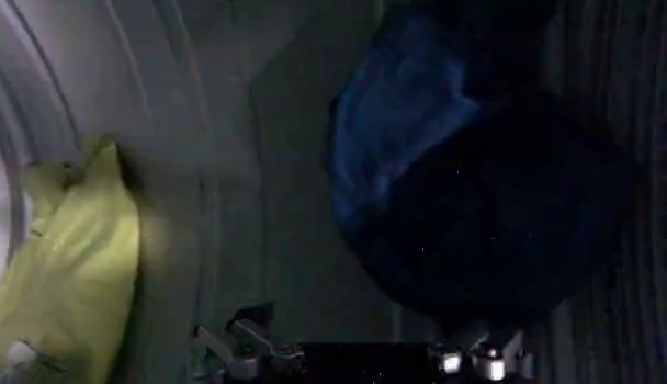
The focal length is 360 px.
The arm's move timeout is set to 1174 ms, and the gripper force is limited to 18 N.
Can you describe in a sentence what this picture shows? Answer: A dim view shows a yellow-green cloth on the left and a dark blue bundle on the right against a grey, ridged surface, with gripper parts at the bottom edge.
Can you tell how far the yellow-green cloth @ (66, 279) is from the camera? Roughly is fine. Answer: roughly 38 cm
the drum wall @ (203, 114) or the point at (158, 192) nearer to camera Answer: the drum wall @ (203, 114)
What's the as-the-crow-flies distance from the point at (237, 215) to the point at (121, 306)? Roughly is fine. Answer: roughly 19 cm
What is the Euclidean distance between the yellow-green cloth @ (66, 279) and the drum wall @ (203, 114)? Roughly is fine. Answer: roughly 24 cm
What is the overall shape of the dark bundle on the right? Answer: It is roughly round.
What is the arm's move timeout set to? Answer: The move timeout is set to 1174 ms.
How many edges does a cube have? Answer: A cube has twelve edges.
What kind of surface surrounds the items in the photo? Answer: They are against a grey, ridged surface that looks like the inside of a drum.
